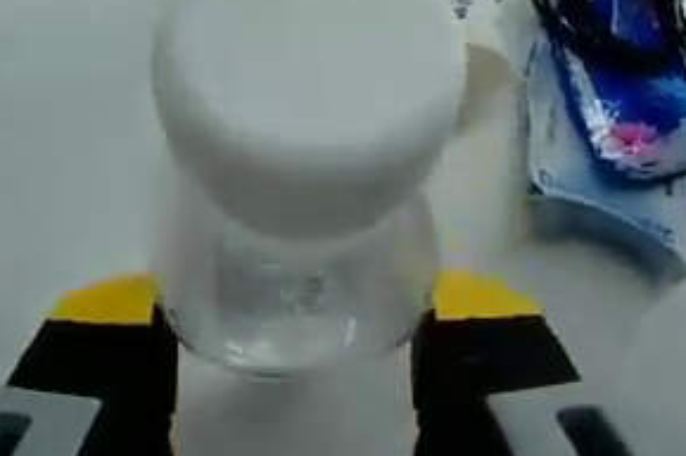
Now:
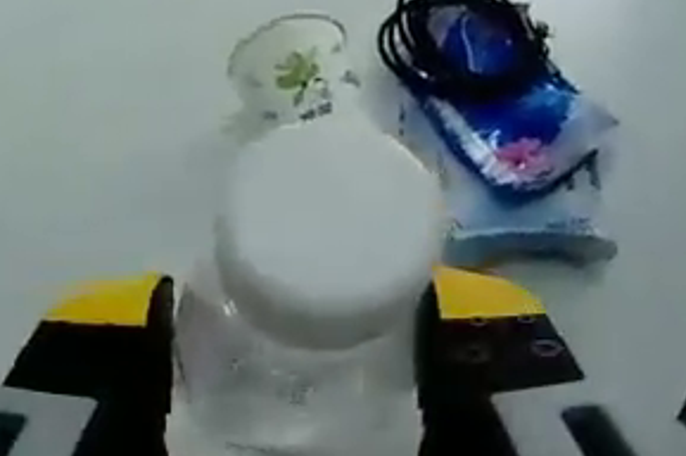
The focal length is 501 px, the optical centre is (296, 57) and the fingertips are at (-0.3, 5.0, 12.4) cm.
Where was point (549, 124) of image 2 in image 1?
[670, 116]
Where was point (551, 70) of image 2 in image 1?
out of view
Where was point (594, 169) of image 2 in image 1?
out of view
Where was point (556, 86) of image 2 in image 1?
out of view
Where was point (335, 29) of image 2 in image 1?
out of view
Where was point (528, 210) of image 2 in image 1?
[623, 196]
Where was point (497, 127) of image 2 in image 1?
[620, 100]
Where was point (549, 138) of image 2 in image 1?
[665, 131]
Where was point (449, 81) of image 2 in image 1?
[587, 37]
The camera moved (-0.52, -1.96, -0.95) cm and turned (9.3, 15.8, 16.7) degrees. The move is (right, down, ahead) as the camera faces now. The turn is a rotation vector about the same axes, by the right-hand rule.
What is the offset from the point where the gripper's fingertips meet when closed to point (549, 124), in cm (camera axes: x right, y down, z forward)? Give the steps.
Match in image 1: (670, 116)
Lens distortion: too large to triangulate
Depth by eye ≈ 25.7 cm
Right of the camera ≈ 14.4 cm
Down from the camera ≈ 3.8 cm
Offset = (right, down, depth) − fingertips = (14.4, 3.8, 25.7) − (-0.3, 5.0, 12.4) = (14.7, -1.2, 13.3) cm
If I closed now, would that point be between the fingertips? no
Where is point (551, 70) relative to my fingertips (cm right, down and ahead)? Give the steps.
Match in image 1: out of view, so can't triangulate
Depth by eye ≈ 30.1 cm
Right of the camera ≈ 16.9 cm
Down from the camera ≈ 0.9 cm
Offset = (right, down, depth) − fingertips = (16.9, 0.9, 30.1) − (-0.3, 5.0, 12.4) = (17.2, -4.1, 17.7) cm
If I closed now, would that point be between the fingertips? no
